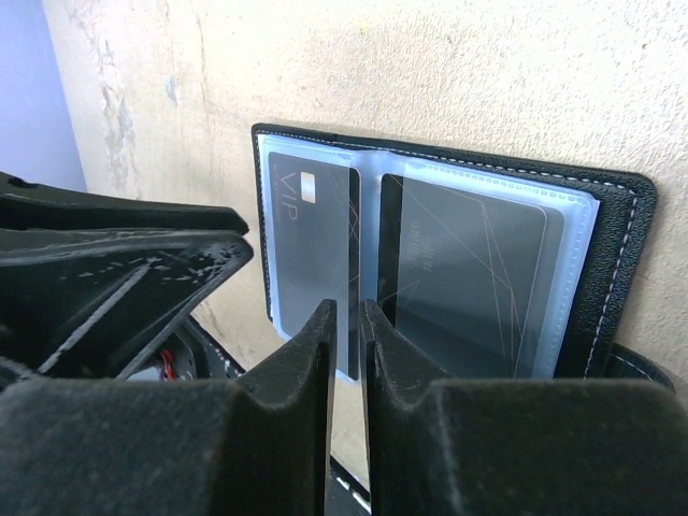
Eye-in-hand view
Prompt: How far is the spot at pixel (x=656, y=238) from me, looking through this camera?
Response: approx. 9.1 centimeters

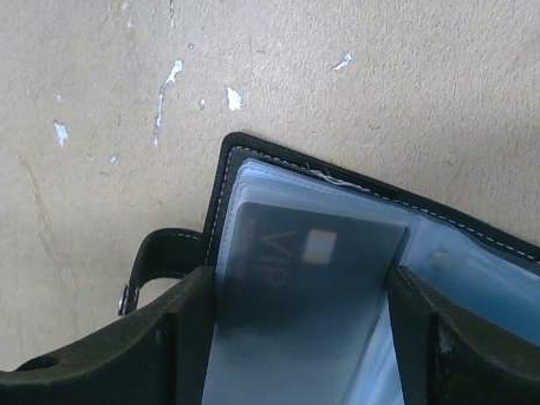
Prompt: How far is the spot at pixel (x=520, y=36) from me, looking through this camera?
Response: approx. 11.7 centimeters

